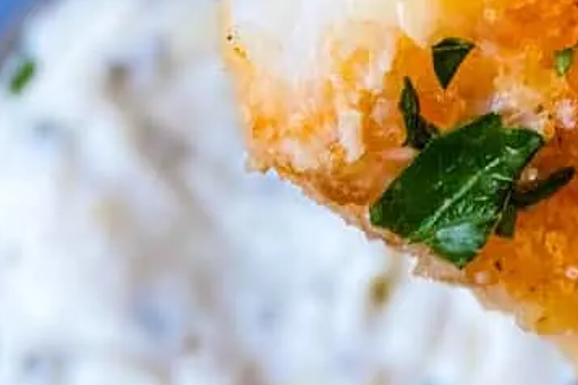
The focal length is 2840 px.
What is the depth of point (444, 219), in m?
0.24
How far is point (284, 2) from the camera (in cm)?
24.9
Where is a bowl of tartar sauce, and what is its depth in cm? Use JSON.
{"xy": [191, 304], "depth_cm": 31.2}
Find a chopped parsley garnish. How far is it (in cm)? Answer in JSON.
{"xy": [457, 188], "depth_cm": 24.2}
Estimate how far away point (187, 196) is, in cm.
32.0
